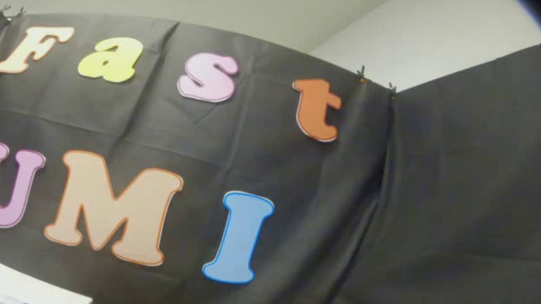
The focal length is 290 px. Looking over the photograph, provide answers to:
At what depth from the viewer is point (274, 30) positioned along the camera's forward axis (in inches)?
78.68

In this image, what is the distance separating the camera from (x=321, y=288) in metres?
0.825

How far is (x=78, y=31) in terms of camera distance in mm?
801

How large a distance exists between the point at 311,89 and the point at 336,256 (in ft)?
2.160

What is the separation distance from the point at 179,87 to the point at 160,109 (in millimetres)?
109

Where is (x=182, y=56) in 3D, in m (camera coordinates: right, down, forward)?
(-0.282, -0.393, 0.905)

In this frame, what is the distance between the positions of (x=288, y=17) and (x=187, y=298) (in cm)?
204.4

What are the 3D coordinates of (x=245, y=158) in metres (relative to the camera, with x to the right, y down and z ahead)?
(-0.077, 0.023, 0.850)

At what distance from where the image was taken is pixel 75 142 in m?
0.688

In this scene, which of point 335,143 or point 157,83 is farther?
point 335,143

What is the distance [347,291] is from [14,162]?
3.923 ft

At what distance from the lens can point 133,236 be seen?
67.2cm

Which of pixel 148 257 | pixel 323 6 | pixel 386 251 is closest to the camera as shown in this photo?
pixel 148 257

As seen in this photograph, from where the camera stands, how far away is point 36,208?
23.02 inches

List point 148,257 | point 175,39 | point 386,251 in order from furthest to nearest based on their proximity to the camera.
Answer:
point 175,39 → point 386,251 → point 148,257

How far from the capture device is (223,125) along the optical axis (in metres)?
0.862

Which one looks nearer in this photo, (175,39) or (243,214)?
(243,214)

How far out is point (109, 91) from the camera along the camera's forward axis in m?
0.775

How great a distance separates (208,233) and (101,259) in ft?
1.088

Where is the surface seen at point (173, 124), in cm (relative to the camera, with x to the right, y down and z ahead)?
(-29.1, -10.0, 81.2)

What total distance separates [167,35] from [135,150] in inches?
20.83

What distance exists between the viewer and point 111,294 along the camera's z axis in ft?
1.962

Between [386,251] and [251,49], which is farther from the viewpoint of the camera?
[251,49]
